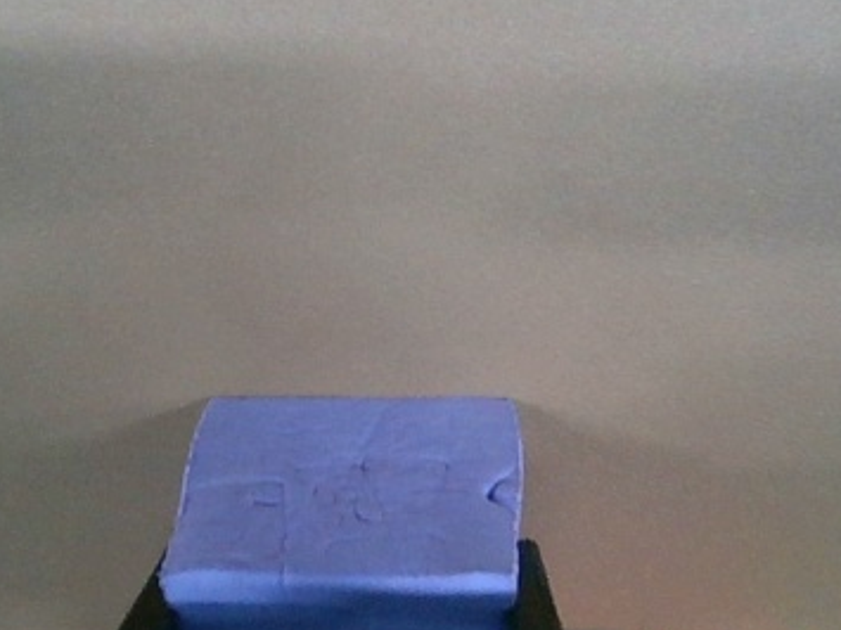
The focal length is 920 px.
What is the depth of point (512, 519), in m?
0.144
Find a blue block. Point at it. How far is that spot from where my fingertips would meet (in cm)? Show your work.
Where the fingertips would meet: pixel (352, 583), depth ~ 16.4 cm
Blue block: pixel (342, 560), depth ~ 13.5 cm
Forward = object depth - fingertip depth = 13.5 - 16.4 = -2.9 cm
Right of the fingertips ~ 0.0 cm
Down from the fingertips ~ -1.4 cm
Total distance = sqrt(forward**2 + right**2 + down**2) = sqrt((-2.9)**2 + 0.0**2 + (-1.4)**2) = 3.2 cm
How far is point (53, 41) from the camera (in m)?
0.159
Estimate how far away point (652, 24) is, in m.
0.159
